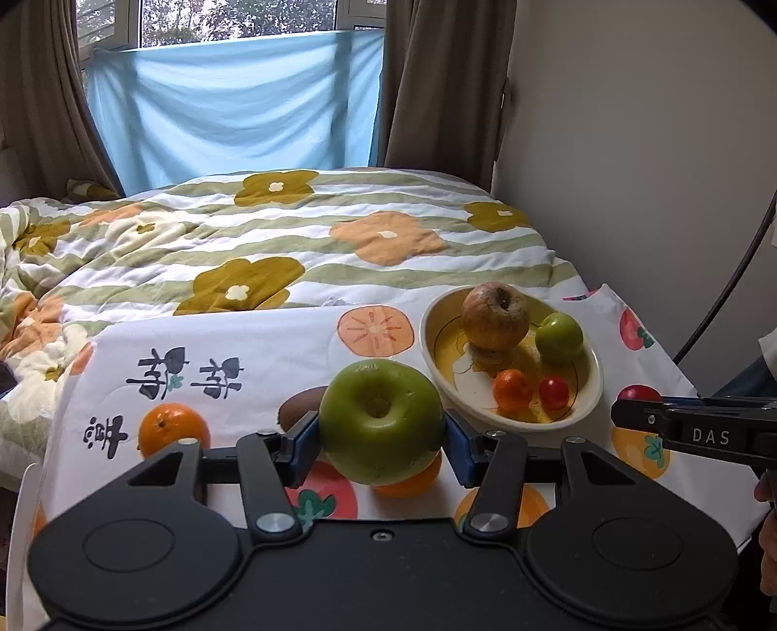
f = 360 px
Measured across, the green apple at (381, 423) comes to 0.046 metres.
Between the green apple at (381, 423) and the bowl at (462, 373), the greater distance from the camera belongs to the bowl.
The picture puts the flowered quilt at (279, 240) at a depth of 0.867 metres.
